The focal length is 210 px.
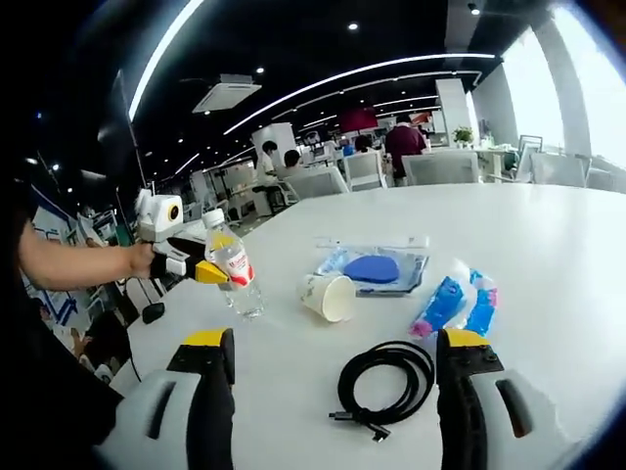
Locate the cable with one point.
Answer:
(383,380)

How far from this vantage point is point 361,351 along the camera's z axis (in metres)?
0.255

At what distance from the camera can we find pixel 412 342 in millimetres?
243

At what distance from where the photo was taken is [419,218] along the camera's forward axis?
23.52 inches

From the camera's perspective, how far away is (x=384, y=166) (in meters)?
2.807

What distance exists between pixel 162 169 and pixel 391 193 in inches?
253.10

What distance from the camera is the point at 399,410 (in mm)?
154

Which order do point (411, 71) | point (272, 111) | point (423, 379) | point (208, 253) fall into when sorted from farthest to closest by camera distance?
point (272, 111)
point (411, 71)
point (208, 253)
point (423, 379)

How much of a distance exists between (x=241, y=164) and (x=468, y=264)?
6.017 meters

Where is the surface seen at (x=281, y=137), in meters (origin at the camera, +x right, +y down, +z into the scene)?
(-1.395, -2.811, 5.173)

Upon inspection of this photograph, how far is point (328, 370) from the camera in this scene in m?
0.238

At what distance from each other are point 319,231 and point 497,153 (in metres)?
3.082

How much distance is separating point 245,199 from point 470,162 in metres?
4.898

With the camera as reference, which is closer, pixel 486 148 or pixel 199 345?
pixel 199 345

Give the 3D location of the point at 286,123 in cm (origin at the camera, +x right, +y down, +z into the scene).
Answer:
(-129.5, -328.1, 519.0)

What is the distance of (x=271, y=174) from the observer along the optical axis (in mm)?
3392

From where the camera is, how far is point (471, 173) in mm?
891

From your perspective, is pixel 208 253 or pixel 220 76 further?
pixel 220 76
